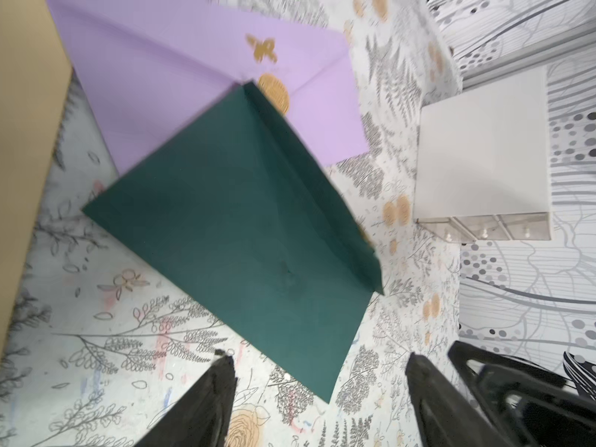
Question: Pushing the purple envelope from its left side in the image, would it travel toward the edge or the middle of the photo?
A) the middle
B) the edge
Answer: A)

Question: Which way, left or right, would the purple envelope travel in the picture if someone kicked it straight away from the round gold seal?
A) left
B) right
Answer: A)

